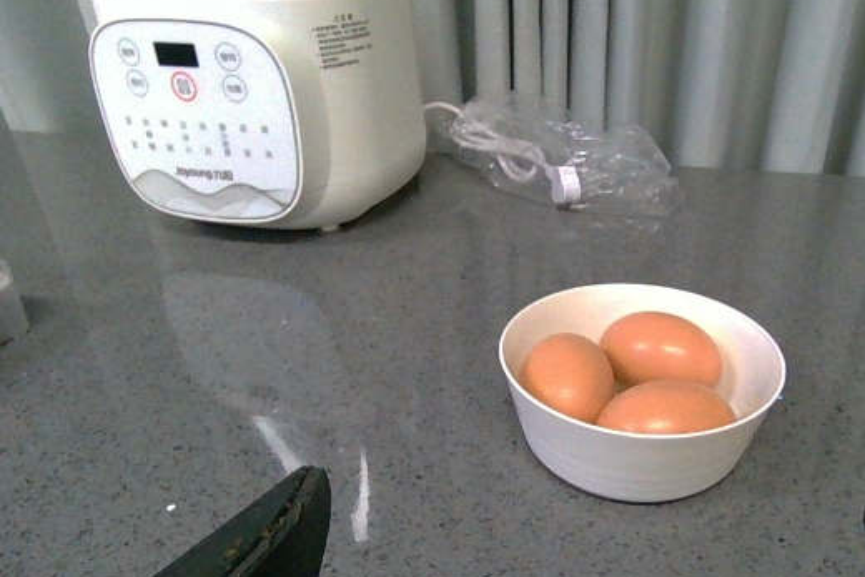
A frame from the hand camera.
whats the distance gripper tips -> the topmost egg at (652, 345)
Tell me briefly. I'd put it at 19.9 cm.
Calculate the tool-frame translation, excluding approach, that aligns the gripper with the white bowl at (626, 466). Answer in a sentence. Move the gripper 2.5 cm to the right and 8.9 cm down.
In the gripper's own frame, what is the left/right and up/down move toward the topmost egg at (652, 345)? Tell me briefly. It's 4.4 cm to the right and 7.9 cm down.
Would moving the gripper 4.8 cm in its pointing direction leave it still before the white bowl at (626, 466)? yes
